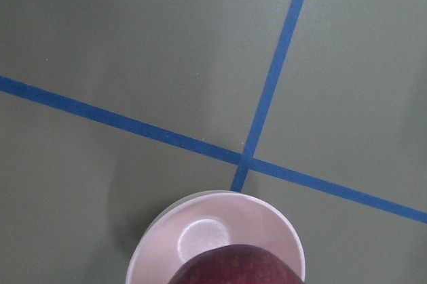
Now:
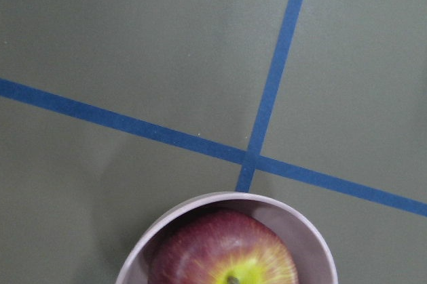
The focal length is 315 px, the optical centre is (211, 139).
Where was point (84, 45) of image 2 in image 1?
[110, 62]
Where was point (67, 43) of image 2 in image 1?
[96, 60]
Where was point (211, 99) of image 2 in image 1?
[214, 110]
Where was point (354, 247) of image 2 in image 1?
[329, 236]
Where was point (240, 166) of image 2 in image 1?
[236, 166]
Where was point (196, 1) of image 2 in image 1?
[205, 27]
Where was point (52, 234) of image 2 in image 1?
[79, 218]
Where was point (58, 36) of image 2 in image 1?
[89, 55]
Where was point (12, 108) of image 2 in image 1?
[49, 114]
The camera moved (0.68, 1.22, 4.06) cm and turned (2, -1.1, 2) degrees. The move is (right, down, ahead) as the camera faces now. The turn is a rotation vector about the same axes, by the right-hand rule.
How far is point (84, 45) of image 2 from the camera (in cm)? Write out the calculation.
In image 1: (110, 62)
Lens distortion: small
With the camera's turn undone = (110, 62) rotated by (-2, 1.1, -2) degrees = (115, 77)
Shift in y = 77 − 45 = 32 px
Pixels from centre = 77 − 139 = -62 px
Depth = (focal length × move down − pixels from centre × move ahead) ÷ shift = (315 × 1.22 − (-62) × 4.06) ÷ 32 = (384.3 − (-251.72)) ÷ 32 = 636.02 ÷ 32 = 19.9 cm
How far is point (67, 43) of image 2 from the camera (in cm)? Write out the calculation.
In image 1: (96, 60)
Lens distortion: small
With the camera's turn undone = (96, 60) rotated by (-2, 1.1, -2) degrees = (101, 76)
Shift in x = 101 − 67 = 34 px
Pixels from centre = 101 − 211 = -110 px
Depth = (focal length × move right − pixels from centre × move ahead) ÷ shift = (315 × 0.68 − (-110) × 4.06) ÷ 34 = (214.2 − (-446.6)) ÷ 34 = 660.8 ÷ 34 = 19.4 cm
